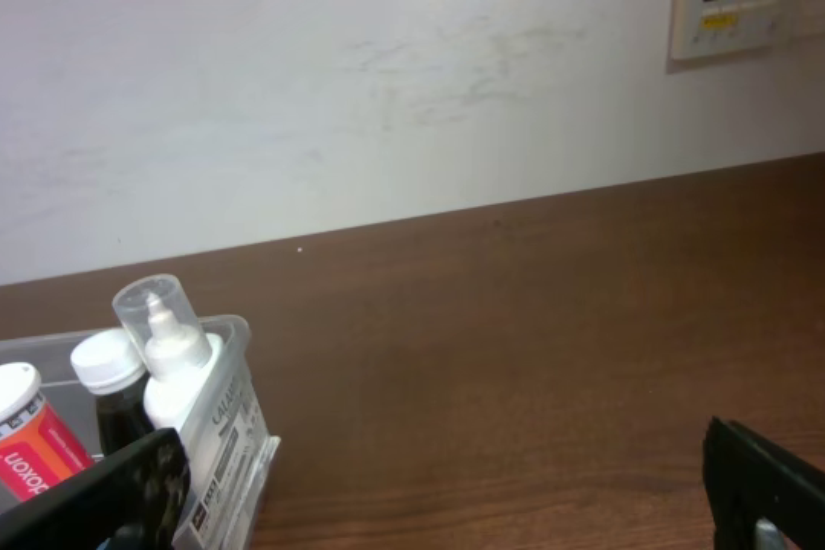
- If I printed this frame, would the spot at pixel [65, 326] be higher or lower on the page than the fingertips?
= Higher
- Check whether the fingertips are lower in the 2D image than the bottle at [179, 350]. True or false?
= True
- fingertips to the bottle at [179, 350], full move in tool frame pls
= Left by 122 mm; down by 65 mm; forward by 133 mm
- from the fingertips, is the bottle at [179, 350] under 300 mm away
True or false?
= True
